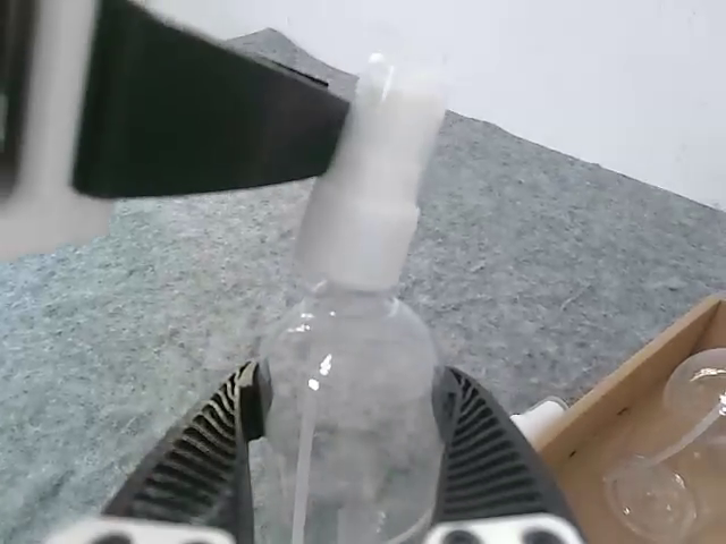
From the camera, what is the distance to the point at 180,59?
60 mm

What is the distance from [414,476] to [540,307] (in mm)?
230

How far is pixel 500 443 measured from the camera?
0.10 metres

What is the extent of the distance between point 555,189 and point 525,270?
113 millimetres

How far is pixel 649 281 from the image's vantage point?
35.0 centimetres

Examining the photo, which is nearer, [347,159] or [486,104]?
[347,159]

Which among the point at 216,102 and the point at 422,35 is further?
the point at 422,35

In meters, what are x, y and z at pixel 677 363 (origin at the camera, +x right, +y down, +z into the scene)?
(0.166, 0.049, 0.280)

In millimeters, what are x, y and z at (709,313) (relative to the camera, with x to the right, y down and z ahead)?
(171, 21, 262)

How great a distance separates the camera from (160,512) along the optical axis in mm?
80

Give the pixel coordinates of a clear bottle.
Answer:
[342, 455]

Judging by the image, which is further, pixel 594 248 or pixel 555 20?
pixel 555 20

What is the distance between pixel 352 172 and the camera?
0.10 metres

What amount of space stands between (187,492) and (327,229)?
5.6cm

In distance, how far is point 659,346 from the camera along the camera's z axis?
23.8cm

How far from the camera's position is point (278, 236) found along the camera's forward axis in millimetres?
378

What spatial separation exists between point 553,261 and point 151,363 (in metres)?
0.27

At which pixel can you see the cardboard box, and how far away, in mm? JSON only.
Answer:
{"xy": [635, 375], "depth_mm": 237}

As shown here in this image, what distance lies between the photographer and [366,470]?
0.12m
